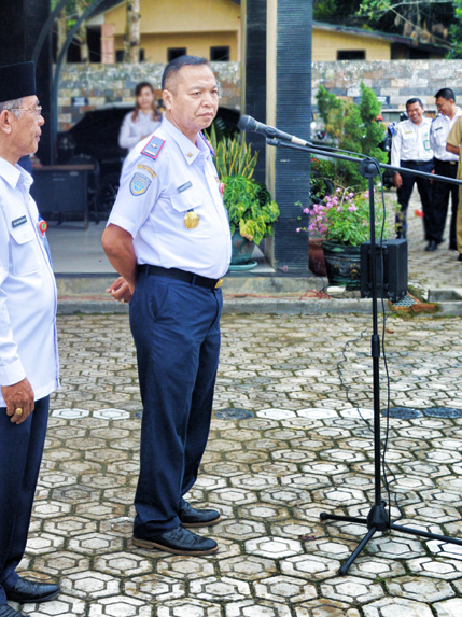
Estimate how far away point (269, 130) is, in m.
3.813
